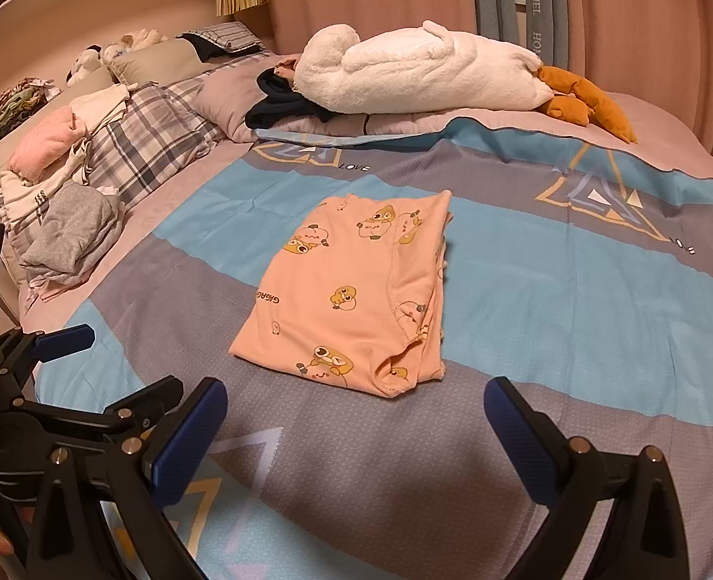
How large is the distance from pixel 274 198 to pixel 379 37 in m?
0.41

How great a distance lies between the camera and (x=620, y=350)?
0.19 metres

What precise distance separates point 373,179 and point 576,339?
0.34 metres

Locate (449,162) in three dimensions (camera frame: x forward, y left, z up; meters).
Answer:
(0.456, -0.152, 0.208)

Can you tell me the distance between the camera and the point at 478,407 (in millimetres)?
196

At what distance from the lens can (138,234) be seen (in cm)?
48.0

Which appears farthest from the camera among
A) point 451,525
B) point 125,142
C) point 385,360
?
point 125,142

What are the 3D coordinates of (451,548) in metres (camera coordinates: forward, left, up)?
(0.130, -0.057, -0.155)

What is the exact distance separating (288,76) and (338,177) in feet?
1.05

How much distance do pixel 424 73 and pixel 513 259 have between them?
0.37 meters

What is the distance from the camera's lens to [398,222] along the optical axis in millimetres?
289

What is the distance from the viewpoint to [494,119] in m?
0.43

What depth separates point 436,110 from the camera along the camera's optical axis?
0.49 m

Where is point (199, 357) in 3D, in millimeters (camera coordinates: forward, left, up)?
(260, 149, -64)

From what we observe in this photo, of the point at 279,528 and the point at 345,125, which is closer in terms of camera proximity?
the point at 279,528

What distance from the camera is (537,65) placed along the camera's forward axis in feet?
1.38

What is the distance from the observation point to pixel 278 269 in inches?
11.04

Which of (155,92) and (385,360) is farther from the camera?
(155,92)

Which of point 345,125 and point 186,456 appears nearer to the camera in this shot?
point 186,456

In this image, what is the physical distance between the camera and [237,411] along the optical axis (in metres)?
0.22

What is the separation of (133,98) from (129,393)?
84.1 centimetres

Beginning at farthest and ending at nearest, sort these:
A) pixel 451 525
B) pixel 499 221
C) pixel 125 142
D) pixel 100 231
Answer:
pixel 125 142 > pixel 100 231 > pixel 499 221 > pixel 451 525

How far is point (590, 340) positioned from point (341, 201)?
30.5cm
